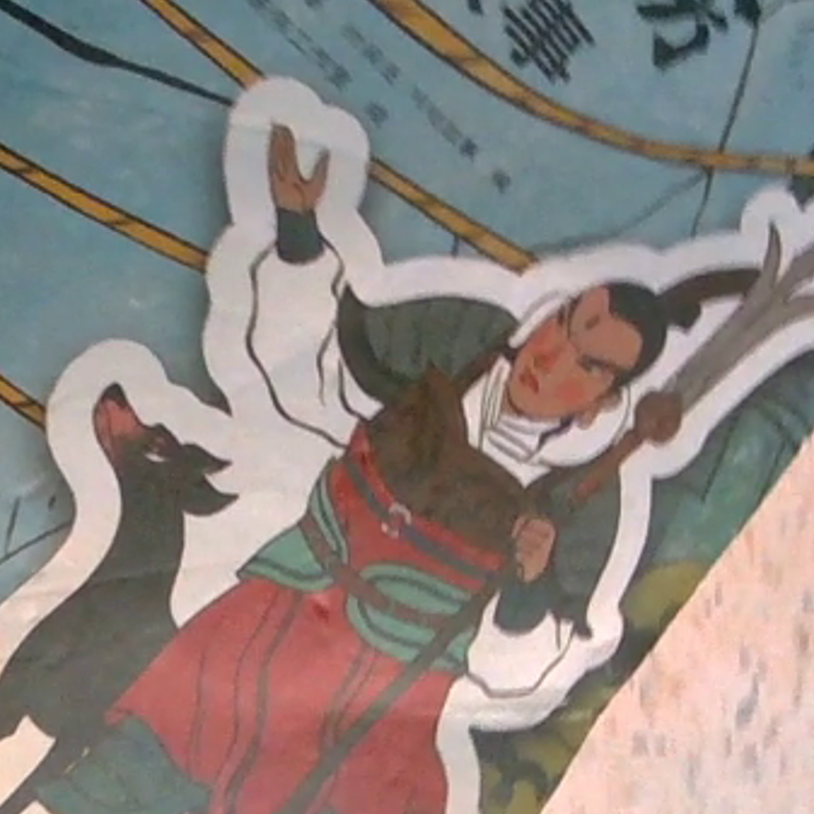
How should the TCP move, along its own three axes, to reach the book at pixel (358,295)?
left: 7 mm, up: 23 mm, forward: 23 mm
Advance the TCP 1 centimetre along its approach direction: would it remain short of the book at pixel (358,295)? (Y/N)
Y
